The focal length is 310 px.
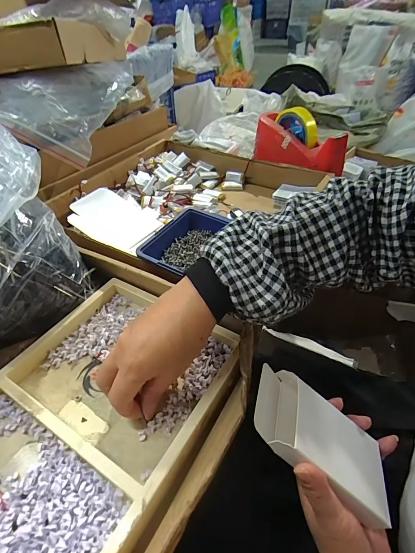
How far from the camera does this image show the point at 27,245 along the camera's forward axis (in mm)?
315

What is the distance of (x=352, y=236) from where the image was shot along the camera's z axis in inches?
10.92

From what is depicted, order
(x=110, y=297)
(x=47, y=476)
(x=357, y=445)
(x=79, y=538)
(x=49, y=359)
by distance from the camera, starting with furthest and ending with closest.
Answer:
(x=110, y=297) > (x=49, y=359) > (x=357, y=445) > (x=47, y=476) > (x=79, y=538)

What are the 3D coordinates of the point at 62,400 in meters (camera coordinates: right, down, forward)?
(-0.140, 0.121, 0.297)

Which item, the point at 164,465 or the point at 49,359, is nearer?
the point at 164,465

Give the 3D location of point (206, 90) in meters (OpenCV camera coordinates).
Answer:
(-0.007, -1.088, 1.796)

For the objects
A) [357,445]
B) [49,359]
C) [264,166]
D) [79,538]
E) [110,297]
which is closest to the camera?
[79,538]

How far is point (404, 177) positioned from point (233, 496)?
1.524ft

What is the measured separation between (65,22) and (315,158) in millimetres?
480

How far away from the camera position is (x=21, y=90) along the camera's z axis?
1.653 feet

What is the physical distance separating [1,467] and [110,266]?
22.0cm

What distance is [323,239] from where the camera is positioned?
27.2cm

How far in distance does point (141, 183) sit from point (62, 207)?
14.5 centimetres

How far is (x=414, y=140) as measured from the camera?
1233 millimetres

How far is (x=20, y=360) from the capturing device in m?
0.313

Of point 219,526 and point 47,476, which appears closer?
point 47,476

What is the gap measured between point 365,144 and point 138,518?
150.8 centimetres

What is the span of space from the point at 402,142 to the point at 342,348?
90.4 centimetres

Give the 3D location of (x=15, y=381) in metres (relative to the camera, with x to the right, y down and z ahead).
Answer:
(-0.190, 0.104, 0.303)

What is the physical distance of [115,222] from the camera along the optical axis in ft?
1.592

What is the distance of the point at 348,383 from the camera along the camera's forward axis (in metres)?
0.519

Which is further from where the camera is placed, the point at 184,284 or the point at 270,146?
the point at 270,146

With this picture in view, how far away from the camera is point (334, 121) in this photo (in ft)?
4.479
